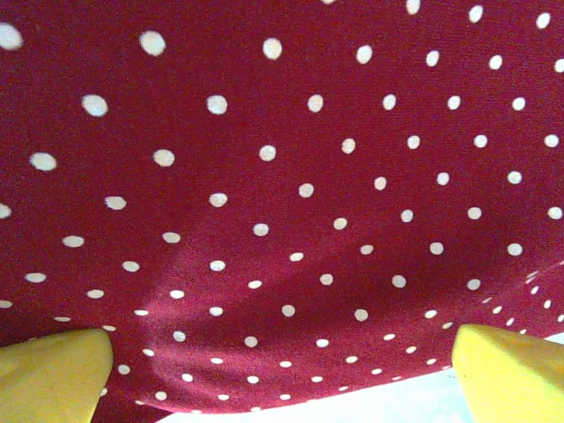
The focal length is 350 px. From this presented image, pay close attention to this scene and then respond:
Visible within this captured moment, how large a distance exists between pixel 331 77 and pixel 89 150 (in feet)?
0.16

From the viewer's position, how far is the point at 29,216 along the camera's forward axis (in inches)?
2.67

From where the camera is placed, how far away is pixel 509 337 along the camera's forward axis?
0.263 feet

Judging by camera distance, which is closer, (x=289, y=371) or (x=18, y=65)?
(x=18, y=65)

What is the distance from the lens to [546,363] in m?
0.07

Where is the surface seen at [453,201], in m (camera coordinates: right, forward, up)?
(0.045, 0.087, 0.003)

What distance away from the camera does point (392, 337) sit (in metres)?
0.10

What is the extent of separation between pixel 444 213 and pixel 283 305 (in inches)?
1.90

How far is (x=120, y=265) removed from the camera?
0.251 ft

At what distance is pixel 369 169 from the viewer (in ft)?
0.26

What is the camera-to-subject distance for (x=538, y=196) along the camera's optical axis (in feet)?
0.29

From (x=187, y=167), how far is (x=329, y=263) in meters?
0.04

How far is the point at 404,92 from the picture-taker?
72 mm

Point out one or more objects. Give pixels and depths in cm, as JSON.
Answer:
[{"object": "dotted cloth", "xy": [282, 177], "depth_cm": 7.5}]

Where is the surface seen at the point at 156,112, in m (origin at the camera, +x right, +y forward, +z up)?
(-0.022, 0.064, 0.019)

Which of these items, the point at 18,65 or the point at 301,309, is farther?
the point at 301,309

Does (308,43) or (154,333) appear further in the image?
(154,333)
